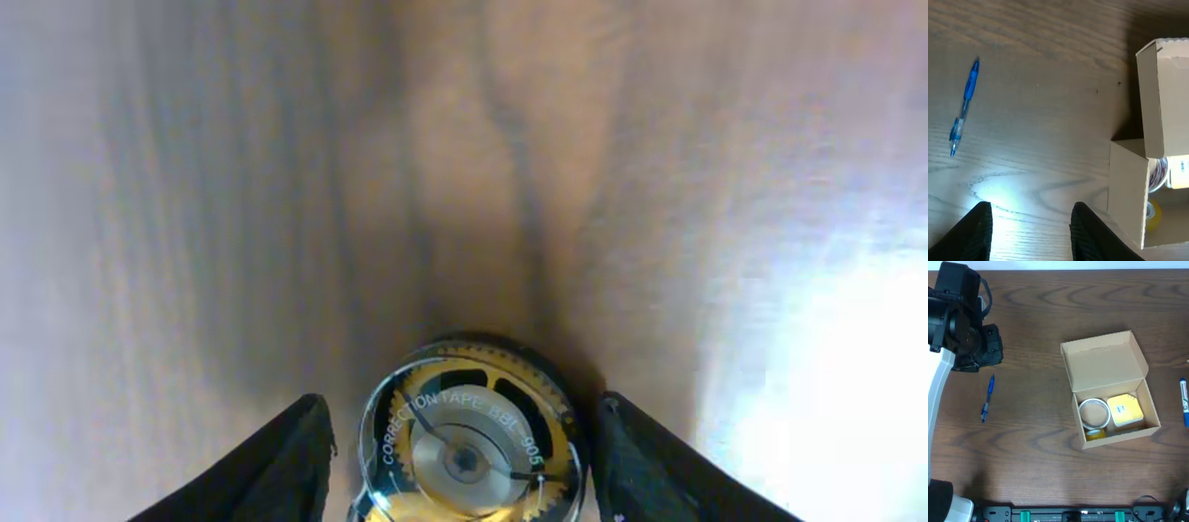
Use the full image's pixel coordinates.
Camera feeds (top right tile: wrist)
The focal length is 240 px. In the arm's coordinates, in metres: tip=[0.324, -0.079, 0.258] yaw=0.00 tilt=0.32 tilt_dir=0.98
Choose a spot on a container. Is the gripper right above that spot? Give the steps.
Container: at (1125, 182)
Where the gripper would land: (996, 119)
Offset right in the image: about 0.187 m
Offset up in the image: about -0.091 m
Image right, in the arm's axes = (cos(yaw), sin(yaw)) = (cos(0.00), sin(0.00)) = (1.000, 0.000)
Image up, in the arm's axes = (-sin(yaw), cos(yaw)) = (0.000, 1.000)
Move = offset right * image right + offset up * image up = 0.187 * (1.000, 0.000) + (-0.091) * (0.000, 1.000) = (0.187, -0.091) m
Goal = tip + move = (0.324, -0.079) + (0.187, -0.091) = (0.511, -0.170) m
Distance to move = sqrt(0.187^2 + (-0.091)^2) = 0.208 m
Lined up (within 0.02 m)? 0.208 >= 0.02, so no
